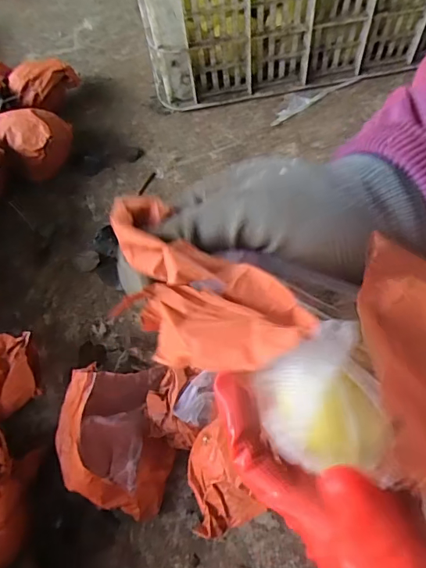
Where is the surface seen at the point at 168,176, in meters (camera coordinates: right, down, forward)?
(-0.063, -0.153, 0.649)

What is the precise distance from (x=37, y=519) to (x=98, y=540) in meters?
0.06

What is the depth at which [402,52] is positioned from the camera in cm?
69.4

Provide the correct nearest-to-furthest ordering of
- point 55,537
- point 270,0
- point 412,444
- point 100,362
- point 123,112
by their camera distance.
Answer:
point 412,444 → point 55,537 → point 100,362 → point 270,0 → point 123,112

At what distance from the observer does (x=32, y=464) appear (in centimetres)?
46.7

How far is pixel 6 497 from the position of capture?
1.356ft

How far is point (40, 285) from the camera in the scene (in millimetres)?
586

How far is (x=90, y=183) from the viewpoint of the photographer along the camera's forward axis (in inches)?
25.57

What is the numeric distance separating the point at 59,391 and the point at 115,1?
68.5 centimetres

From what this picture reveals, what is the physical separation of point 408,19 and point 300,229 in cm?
63.0

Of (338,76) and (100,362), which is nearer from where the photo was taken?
(100,362)

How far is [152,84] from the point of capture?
2.382ft

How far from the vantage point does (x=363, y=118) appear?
0.68 meters

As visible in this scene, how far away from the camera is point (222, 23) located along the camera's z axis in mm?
599

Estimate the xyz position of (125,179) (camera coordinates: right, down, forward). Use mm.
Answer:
(-124, -149, 653)

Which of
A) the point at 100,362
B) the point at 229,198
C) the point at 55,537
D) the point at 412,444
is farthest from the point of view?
the point at 100,362

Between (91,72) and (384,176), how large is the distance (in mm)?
685

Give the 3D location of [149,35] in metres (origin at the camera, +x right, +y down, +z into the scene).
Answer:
(-0.084, -0.330, 0.615)

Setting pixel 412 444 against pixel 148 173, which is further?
pixel 148 173

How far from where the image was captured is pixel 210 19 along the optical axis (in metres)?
0.59

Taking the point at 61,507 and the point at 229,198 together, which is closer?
the point at 229,198

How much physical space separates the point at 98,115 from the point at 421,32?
0.49m

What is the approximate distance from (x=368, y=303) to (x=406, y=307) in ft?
0.05
